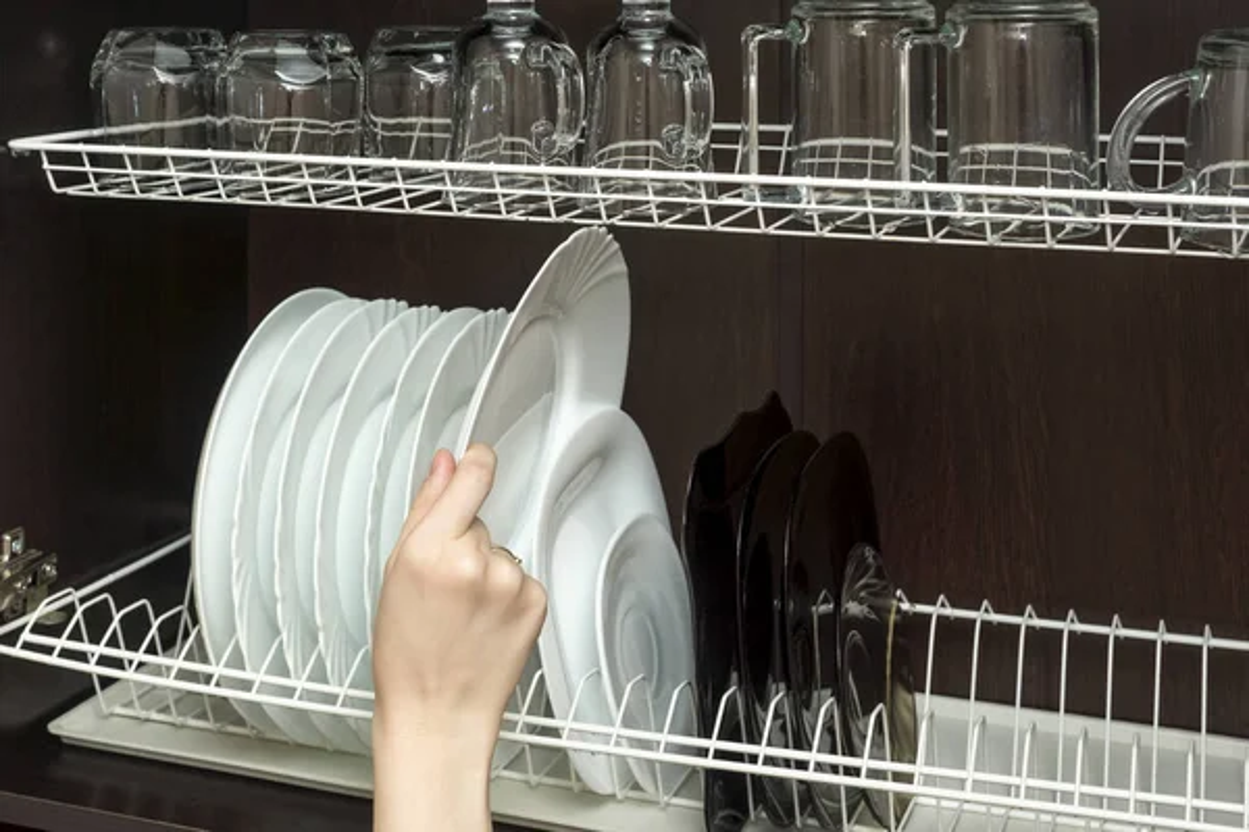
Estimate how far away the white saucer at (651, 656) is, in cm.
193.6
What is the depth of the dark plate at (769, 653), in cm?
181.7
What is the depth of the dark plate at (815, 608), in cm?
185.4
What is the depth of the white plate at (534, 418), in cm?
192.5
